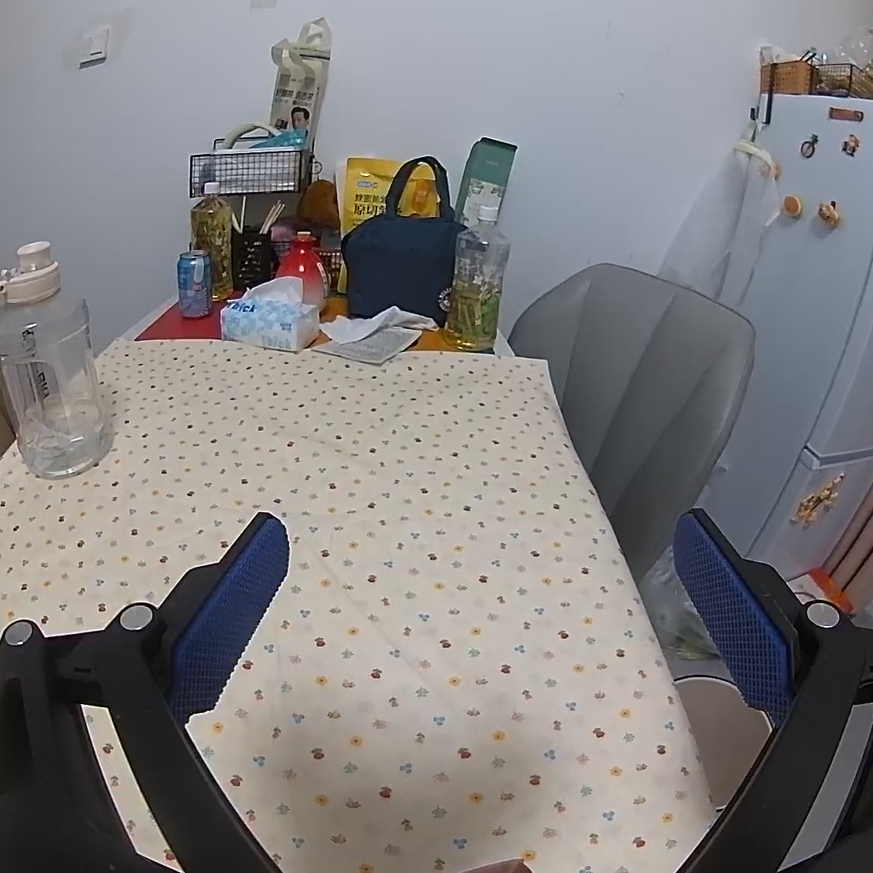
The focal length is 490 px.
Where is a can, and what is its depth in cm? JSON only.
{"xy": [195, 264], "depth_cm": 71.7}
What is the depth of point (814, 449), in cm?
94.1
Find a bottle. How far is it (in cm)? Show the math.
Location: (480, 246)
Endpoints: (454, 274), (502, 281)
Size in the image = √((502 - 454)² + (281 - 274)²) = 49 px
Physical size ≈ 7.6 cm
Depth = focal length × physical size / size in the image = 490 × 7.6 / 49 = 76.0 cm
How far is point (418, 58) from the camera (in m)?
0.92
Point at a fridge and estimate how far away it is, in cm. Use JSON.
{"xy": [844, 286], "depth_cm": 85.3}
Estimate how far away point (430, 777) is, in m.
0.21
